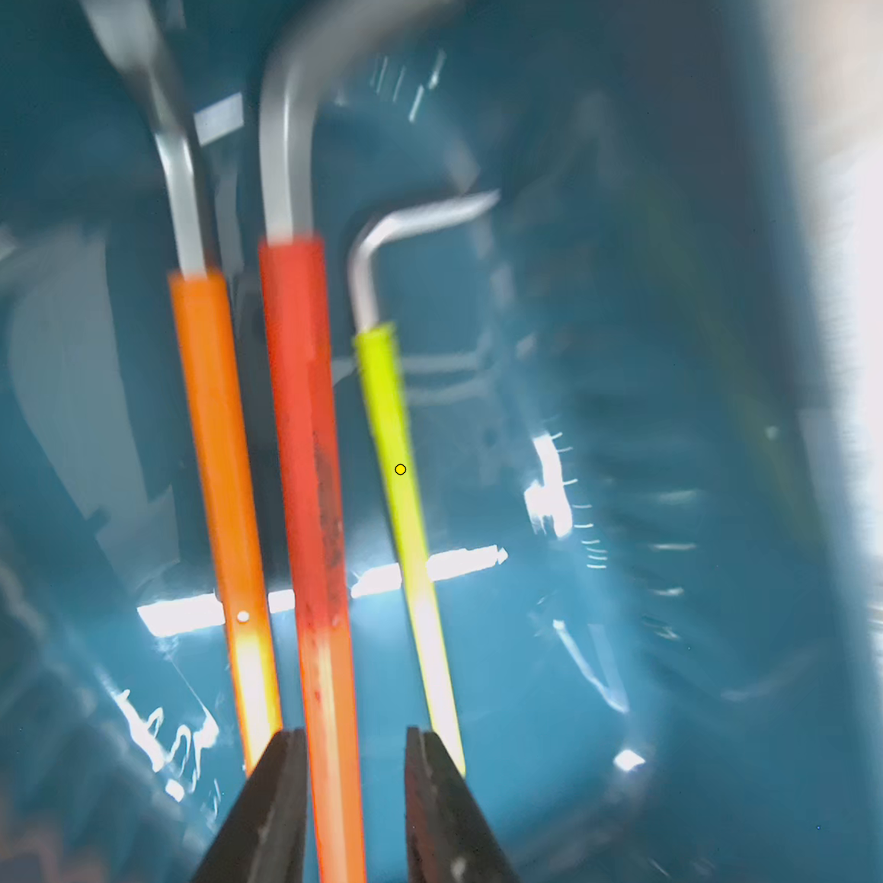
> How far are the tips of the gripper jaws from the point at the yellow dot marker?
5.6 centimeters
